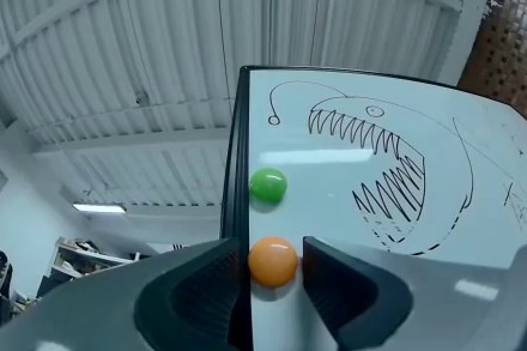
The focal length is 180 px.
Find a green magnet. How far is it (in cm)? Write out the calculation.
Position in the image: (267, 187)
Opposite edges: (249, 182), (285, 189)
Apparent size = √((285 − 249)² + (189 − 182)²) = 37 px
Actual size ≈ 2.9 cm
Depth = focal length × actual size / apparent size = 180 × 2.9 / 37 = 14.1 cm
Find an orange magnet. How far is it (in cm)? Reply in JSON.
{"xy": [272, 260], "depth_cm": 10.8}
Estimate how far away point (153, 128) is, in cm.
181.2
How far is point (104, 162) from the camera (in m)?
1.97
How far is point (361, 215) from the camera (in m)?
0.13
